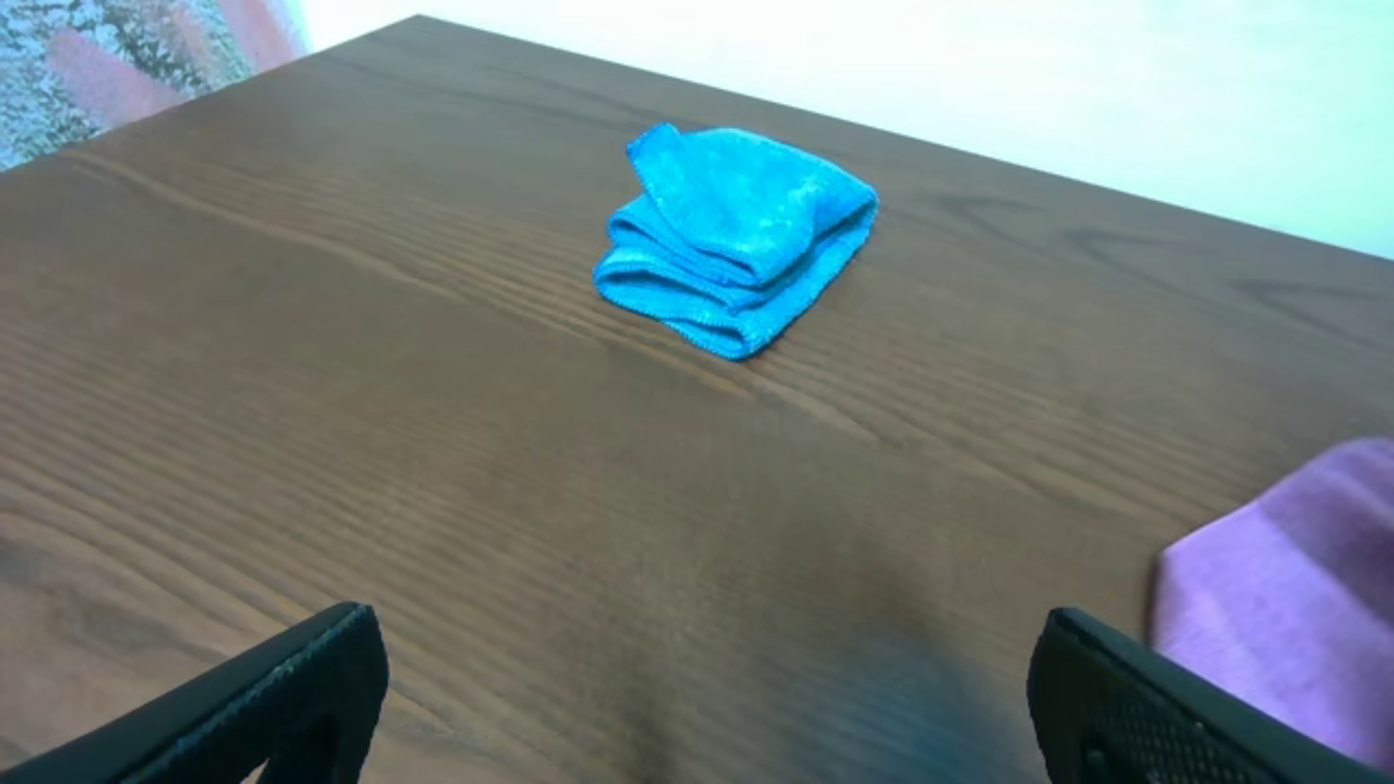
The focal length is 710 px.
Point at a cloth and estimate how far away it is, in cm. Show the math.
Location: (743, 229)
Edges: (634, 200), (829, 281)
Span in the image = √((829 − 634)² + (281 − 200)²) = 211 px
Actual span ≈ 11.7 cm
Distance from the camera = focal length × actual span ÷ span in the image = 710 × 11.7 ÷ 211 = 39.4 cm
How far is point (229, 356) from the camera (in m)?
0.33
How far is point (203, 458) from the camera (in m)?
0.28
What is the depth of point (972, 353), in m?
0.38
